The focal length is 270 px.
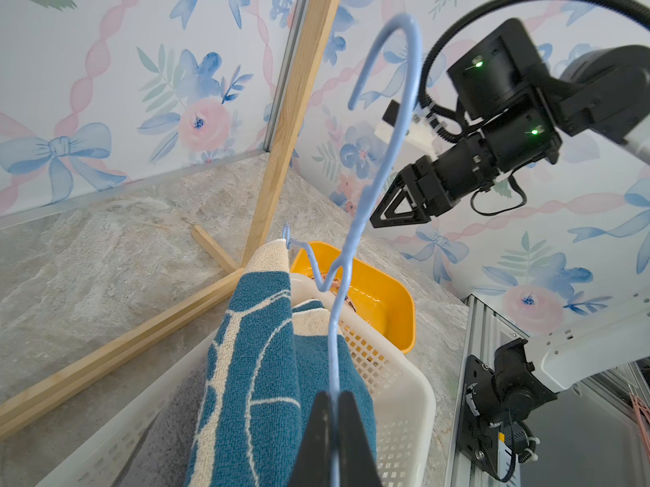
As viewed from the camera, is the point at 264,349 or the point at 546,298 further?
the point at 546,298

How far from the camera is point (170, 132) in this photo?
58.7 centimetres

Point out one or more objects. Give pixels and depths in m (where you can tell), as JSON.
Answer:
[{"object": "hanger", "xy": [414, 84]}, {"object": "basket", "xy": [397, 380], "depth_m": 0.377}, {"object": "blue towel", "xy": [254, 358], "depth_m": 0.203}]

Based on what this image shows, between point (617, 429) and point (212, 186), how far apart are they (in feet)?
3.54

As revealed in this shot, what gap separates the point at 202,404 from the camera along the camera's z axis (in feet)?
0.60

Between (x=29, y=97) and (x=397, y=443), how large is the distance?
64.3cm

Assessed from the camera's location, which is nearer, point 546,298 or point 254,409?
point 254,409

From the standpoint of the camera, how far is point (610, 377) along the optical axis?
0.74 metres

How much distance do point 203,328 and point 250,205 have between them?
30.7 cm

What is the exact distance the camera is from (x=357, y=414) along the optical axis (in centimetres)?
8.0

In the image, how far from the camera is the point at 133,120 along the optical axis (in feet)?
1.68

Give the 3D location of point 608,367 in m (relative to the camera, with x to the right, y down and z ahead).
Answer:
(0.385, 0.158, 0.353)

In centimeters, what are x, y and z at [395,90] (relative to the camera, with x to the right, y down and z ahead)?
(17.0, -34.2, 65.0)

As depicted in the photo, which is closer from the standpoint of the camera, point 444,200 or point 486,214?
point 444,200

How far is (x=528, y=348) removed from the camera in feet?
1.40

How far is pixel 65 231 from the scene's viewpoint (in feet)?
1.42

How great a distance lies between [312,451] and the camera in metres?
0.07

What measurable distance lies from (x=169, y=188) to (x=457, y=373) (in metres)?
0.70
